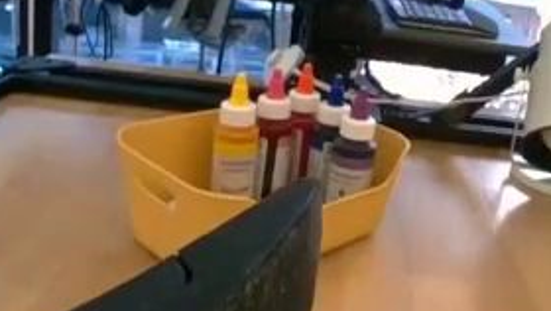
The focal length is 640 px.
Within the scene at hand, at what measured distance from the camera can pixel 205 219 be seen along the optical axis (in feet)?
1.355

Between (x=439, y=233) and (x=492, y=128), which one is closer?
(x=439, y=233)

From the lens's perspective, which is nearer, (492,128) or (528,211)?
(528,211)

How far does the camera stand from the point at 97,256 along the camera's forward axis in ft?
1.561

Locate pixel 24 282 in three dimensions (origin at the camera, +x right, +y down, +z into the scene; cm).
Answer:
(-15.3, 7.7, 44.1)

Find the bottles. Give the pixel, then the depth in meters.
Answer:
(302, 121), 0.535 meters

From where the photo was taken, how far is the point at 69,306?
1.384 feet

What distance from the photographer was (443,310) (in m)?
0.438

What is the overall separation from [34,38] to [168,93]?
1630 mm

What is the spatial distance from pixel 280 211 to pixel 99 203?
47.8 centimetres

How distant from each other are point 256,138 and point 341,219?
94 mm

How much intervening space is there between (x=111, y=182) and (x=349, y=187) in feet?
0.690

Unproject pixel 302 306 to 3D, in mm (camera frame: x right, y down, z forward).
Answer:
(4, 21, 93)

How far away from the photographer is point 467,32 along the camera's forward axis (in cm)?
103.1

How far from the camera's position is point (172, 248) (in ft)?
1.462

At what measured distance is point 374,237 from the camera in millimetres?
528

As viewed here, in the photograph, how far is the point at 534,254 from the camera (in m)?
0.516

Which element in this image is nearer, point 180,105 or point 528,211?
point 528,211
